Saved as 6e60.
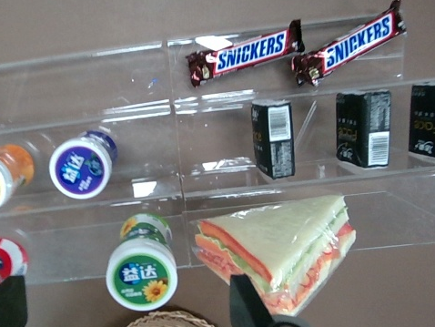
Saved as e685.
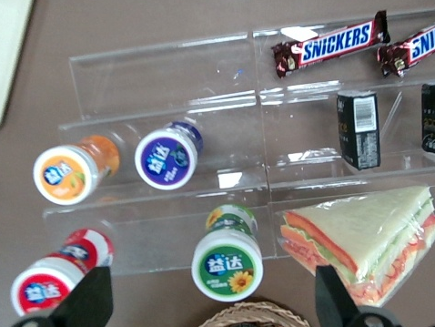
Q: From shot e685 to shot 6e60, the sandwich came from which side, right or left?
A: Right
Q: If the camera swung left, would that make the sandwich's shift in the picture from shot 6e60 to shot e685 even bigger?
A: Yes
